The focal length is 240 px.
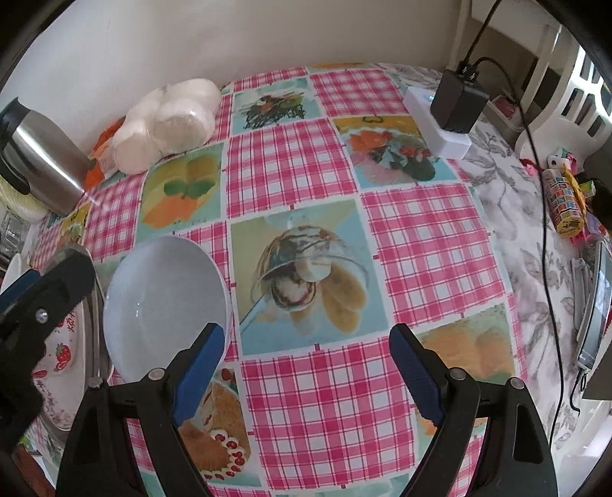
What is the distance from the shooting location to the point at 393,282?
174 millimetres

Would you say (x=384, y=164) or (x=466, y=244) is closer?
(x=466, y=244)

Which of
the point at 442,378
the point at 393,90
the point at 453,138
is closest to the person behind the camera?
the point at 442,378

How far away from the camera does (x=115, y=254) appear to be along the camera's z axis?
0.686 feet

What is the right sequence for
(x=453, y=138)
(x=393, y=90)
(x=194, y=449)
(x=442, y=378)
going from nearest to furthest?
(x=442, y=378) → (x=194, y=449) → (x=453, y=138) → (x=393, y=90)

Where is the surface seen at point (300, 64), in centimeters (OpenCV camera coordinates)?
(-1.0, -36.8, 32.0)

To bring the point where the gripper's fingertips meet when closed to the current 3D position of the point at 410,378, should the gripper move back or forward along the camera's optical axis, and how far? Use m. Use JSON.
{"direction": "back", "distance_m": 0.049}

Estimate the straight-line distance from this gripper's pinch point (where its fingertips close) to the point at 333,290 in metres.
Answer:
0.05

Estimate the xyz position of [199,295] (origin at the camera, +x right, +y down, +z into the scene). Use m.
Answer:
(-0.074, 0.023, 0.151)

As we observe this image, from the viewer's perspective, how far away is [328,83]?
10.67 inches

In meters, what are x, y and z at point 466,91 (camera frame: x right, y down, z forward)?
(0.149, -0.159, 0.134)

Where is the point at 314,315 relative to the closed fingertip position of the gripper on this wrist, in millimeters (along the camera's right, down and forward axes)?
(6, 3, 43)

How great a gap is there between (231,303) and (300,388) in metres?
0.09

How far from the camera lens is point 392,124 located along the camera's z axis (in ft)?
0.76

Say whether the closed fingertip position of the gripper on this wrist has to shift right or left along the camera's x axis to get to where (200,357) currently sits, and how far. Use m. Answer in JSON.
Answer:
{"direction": "left", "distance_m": 0.044}

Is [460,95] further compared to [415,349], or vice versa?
[460,95]

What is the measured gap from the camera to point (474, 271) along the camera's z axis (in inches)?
6.66

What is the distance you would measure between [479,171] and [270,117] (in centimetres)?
26.4

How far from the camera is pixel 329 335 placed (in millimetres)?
166

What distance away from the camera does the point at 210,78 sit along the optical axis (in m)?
0.31

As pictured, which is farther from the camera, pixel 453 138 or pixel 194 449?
pixel 453 138

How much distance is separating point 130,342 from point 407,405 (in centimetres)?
21.8

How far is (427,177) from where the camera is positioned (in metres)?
0.20

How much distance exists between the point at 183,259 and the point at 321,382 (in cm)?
13.2

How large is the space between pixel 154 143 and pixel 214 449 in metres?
0.33

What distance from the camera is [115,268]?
0.664ft

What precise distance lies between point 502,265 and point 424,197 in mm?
104
